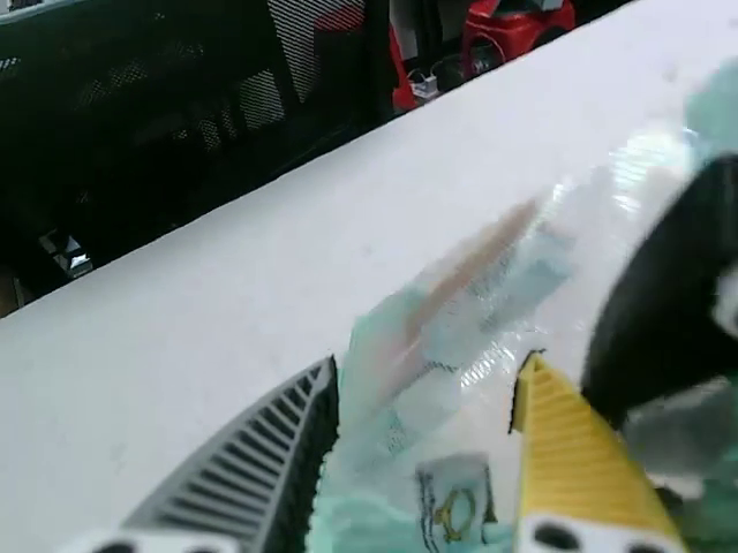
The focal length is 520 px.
### Next, the distance between the surface at (507, 169) and the surface at (329, 107).
13.0 inches

### how far away is the surface at (507, 169) from the camera in this shot
15.9 inches

### What's the camera's distance to the surface at (129, 499)?
10.8 inches

### What's the depth to the surface at (135, 174)?
22.3 inches

### How far is the surface at (329, 107) beyond the surface at (120, 464) as seen from the camera?
14.7 inches

### camera to the surface at (10, 27) distance pls
15.1 inches

